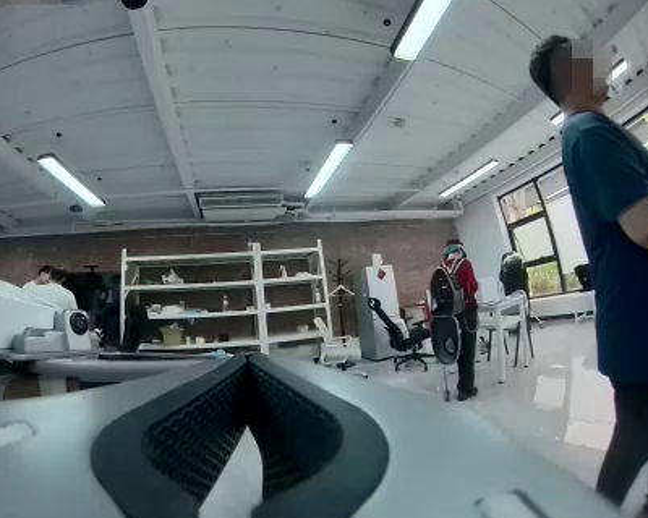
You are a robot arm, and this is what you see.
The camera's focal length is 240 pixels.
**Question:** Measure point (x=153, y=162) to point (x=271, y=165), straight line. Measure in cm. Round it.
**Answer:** 156 cm

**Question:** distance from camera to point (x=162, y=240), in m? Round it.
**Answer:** 3.58 m

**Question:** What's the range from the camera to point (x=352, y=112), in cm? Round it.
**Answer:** 238 cm

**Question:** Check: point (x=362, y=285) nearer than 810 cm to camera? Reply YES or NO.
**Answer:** YES

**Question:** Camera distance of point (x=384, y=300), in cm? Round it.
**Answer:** 406 cm

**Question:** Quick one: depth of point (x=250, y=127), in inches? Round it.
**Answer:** 89 in

